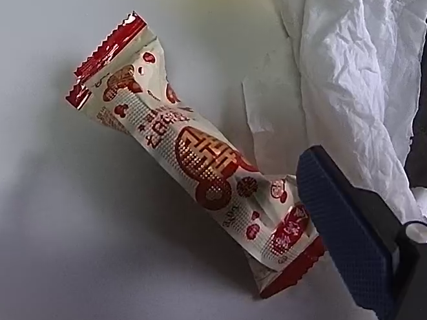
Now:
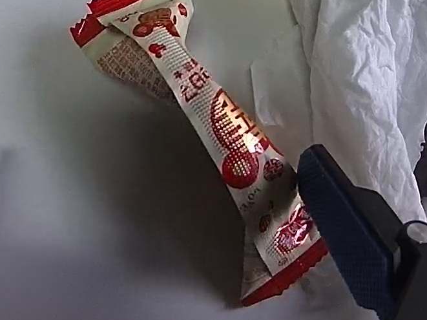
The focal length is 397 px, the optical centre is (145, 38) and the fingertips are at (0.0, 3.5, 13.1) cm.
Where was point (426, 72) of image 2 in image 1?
[412, 72]
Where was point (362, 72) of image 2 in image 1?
[341, 74]
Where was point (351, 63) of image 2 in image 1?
[331, 67]
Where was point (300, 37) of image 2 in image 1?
[291, 49]
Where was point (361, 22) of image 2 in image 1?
[339, 30]
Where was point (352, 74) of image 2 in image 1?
[333, 77]
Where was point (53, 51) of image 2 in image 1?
[53, 85]
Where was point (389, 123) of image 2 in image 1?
[371, 116]
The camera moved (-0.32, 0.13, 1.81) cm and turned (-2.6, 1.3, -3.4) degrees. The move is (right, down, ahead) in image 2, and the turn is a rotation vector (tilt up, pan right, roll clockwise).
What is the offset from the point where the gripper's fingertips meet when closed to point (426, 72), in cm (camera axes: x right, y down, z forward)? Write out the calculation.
In image 1: (412, 72)
Lens distortion: too large to triangulate
Depth by eye ≈ 14.9 cm
Right of the camera ≈ 13.0 cm
Down from the camera ≈ 1.6 cm
Offset = (right, down, depth) - fingertips = (13.0, 1.6, 14.9) - (0.0, 3.5, 13.1) = (13.0, -1.9, 1.8) cm
Would closing now pinch that exact spot? no
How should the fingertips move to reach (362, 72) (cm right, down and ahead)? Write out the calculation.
In image 1: (341, 74)
Lens distortion: too large to triangulate
Depth by eye ≈ 12.7 cm
Right of the camera ≈ 7.8 cm
Down from the camera ≈ 1.2 cm
Offset = (right, down, depth) - fingertips = (7.8, 1.2, 12.7) - (0.0, 3.5, 13.1) = (7.8, -2.3, -0.4) cm
Would closing now pinch that exact spot? no
